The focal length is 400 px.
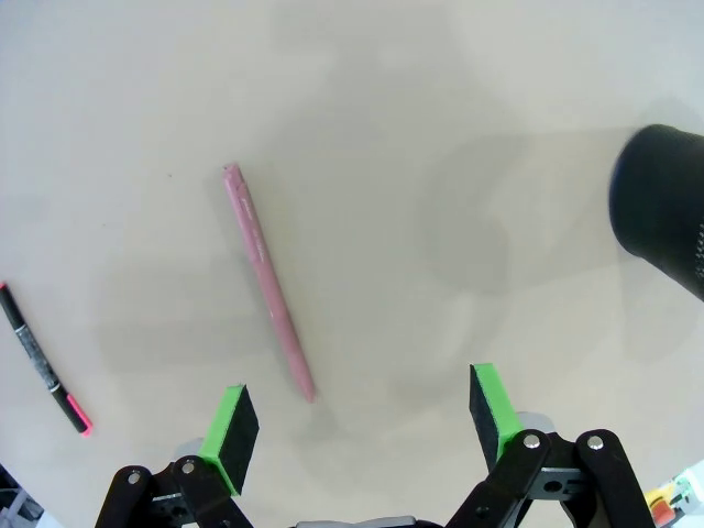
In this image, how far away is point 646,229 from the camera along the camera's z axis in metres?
0.16

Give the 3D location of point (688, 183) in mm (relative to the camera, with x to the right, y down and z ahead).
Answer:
(148, -41, 129)

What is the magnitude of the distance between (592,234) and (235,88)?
201 mm

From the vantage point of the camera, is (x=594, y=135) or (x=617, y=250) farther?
(x=617, y=250)

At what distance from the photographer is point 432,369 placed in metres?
0.23

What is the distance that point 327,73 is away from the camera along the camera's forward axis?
165mm

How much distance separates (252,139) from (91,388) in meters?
0.21

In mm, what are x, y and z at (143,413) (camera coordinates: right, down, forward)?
(-150, 99, 247)

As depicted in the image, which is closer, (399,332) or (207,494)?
(207,494)

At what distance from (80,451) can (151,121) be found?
0.29m

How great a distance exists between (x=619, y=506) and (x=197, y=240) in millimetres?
207

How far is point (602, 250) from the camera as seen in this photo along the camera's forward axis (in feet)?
0.65

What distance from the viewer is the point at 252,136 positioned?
0.18 meters

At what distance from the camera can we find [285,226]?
19.4 centimetres

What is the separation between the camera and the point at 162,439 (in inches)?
10.16

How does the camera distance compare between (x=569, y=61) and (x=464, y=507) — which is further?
(x=569, y=61)

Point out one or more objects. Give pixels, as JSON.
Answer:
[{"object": "black mesh pen holder", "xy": [662, 202]}]

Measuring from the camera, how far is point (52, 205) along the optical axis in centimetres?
18.6
